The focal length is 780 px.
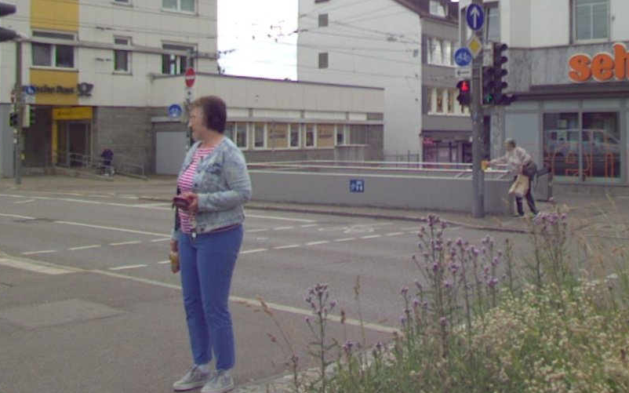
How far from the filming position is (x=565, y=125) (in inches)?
1217

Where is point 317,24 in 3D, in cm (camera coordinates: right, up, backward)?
(28, 1325, -6118)

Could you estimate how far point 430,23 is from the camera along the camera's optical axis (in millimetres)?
55523

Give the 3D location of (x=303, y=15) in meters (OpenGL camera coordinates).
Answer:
(-0.86, 14.17, -62.01)

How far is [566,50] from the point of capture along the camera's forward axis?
2190cm

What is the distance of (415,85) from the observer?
55.5 m

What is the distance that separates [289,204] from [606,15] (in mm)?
13437

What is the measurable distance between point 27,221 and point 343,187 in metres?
7.33

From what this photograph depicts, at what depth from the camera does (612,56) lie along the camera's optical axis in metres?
21.0

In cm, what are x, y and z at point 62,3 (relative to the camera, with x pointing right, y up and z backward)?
(-1225, 915, -3807)

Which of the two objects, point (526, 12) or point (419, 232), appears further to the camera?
point (526, 12)

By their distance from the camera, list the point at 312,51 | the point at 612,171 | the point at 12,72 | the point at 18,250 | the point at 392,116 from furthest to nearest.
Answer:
1. the point at 312,51
2. the point at 392,116
3. the point at 12,72
4. the point at 612,171
5. the point at 18,250

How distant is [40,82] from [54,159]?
22.3ft

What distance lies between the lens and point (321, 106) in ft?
153

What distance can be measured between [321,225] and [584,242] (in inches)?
204

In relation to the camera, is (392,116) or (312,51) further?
(312,51)

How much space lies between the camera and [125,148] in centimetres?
4109

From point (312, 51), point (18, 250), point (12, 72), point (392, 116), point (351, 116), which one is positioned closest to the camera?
point (18, 250)

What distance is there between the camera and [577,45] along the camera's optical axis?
2161 cm

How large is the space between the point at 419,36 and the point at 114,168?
2562 cm

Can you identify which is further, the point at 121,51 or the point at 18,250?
the point at 121,51

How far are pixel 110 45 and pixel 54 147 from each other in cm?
692

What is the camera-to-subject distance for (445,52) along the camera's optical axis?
190ft
